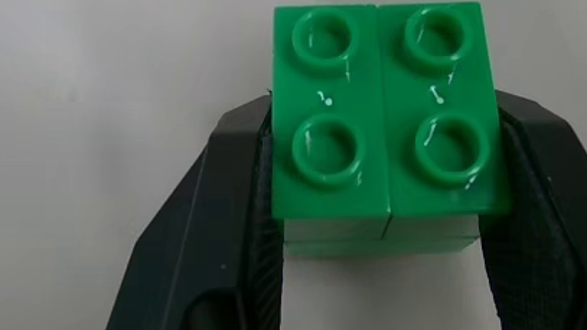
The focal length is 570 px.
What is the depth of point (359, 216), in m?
0.075
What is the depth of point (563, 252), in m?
0.061
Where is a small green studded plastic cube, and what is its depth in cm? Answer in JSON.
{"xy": [330, 195], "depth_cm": 7.6}
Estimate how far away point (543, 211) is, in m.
0.065
